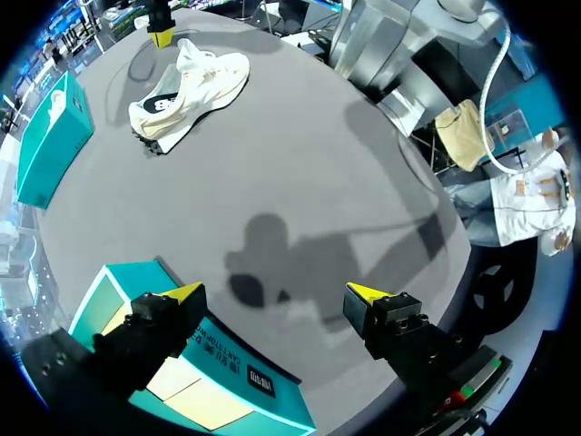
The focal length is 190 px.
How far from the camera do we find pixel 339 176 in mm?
356

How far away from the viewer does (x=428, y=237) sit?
37.6 cm

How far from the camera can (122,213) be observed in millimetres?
277

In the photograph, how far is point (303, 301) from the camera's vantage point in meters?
0.312

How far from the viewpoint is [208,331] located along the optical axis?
24.0 centimetres

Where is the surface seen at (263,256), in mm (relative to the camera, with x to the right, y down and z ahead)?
(-35, 64, 313)

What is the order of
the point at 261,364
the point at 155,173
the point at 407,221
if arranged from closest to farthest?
the point at 261,364
the point at 155,173
the point at 407,221

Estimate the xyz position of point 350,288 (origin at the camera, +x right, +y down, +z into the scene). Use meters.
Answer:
(0.037, 0.039, 0.098)

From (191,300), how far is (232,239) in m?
0.234

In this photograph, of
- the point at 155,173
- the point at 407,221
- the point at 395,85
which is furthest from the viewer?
the point at 395,85

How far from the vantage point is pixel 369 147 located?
0.379 metres

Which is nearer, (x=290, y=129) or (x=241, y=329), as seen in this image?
(x=241, y=329)

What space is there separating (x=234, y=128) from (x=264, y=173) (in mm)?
114

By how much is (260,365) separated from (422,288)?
0.399 meters

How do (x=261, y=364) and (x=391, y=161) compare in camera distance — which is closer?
(x=261, y=364)

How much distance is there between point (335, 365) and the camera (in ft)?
0.984

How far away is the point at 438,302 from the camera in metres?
0.362

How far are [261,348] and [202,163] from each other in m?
0.353

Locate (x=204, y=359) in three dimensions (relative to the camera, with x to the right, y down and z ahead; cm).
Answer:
(-9.7, 17.2, 17.2)

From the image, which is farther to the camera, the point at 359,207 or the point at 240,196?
the point at 359,207

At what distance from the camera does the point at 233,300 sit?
29.3 centimetres

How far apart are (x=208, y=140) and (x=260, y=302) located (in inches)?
12.16

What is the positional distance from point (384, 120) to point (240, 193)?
0.404 meters
